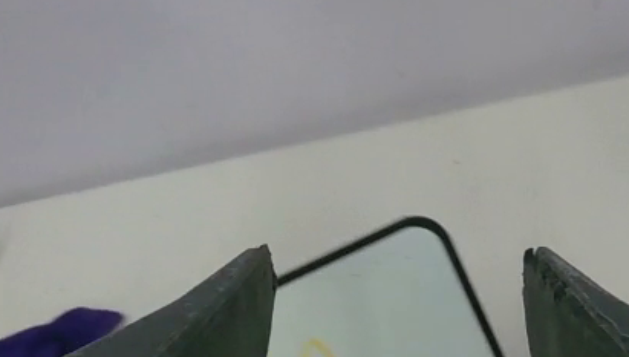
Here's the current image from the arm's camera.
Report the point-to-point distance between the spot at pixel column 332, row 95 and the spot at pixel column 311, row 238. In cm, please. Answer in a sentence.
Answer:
I'd say 16.6 cm.
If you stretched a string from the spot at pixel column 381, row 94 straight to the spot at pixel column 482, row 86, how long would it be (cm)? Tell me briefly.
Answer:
Estimated: 11.0 cm.
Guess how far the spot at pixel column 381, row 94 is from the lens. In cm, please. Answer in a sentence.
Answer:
The spot at pixel column 381, row 94 sits about 71.6 cm away.
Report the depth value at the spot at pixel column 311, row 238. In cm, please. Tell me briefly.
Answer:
Looks like 65.1 cm.
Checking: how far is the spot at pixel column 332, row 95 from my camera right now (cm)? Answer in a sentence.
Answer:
That's 72.3 cm.
